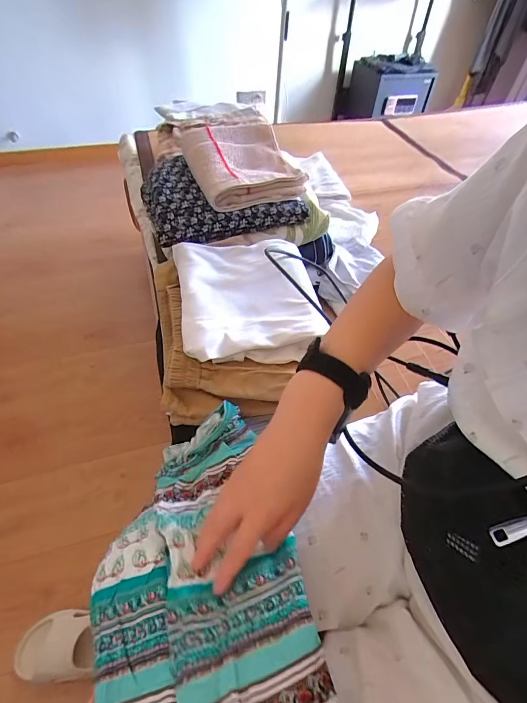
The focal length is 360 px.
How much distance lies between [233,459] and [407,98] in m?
2.408

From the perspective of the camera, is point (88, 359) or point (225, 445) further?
point (88, 359)

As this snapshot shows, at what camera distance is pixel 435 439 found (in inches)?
13.27

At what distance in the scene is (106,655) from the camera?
0.297 meters

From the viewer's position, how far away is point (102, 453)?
3.081ft

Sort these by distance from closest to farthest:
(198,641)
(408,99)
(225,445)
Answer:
(198,641)
(225,445)
(408,99)

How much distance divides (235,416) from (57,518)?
27.40 inches

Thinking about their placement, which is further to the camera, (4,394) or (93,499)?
(4,394)

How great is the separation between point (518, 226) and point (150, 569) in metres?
0.388

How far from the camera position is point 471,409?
0.270 m

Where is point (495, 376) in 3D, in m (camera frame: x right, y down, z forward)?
(0.167, 0.018, 0.260)

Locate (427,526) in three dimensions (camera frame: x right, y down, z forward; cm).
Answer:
(13.0, 13.8, 28.7)

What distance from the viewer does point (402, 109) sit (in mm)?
2057

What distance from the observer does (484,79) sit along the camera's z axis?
2.065 metres

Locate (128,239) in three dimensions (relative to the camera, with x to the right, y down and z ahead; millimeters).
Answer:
(-615, -510, 1648)

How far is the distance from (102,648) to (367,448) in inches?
12.00

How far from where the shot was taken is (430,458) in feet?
1.010

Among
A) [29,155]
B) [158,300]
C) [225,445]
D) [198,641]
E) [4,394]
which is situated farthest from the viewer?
[29,155]

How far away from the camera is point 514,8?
1852 mm

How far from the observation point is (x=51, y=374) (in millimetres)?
1089

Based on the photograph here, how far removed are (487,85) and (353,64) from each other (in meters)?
0.780

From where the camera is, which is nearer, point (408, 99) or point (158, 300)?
point (158, 300)

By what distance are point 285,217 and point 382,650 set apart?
0.541 m
